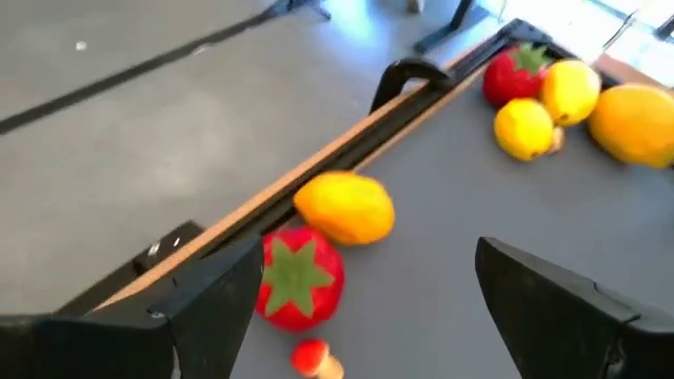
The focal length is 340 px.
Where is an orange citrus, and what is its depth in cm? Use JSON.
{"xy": [345, 206], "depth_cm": 25.6}
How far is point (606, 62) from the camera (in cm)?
47.5
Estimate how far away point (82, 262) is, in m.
1.021
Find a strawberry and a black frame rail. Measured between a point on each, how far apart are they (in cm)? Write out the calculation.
Strawberry: pixel (298, 276), depth ≈ 21.1 cm
Black frame rail: pixel (425, 90), depth ≈ 39.4 cm
Difference in the image plane ≈ 21.2 cm
Depth difference = 39.4 − 21.1 = 18.3 cm
Total distance = √(difference in the image plane² + depth difference²) = √(21.2² + 18.3²) = 28.0 cm
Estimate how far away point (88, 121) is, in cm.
130.3
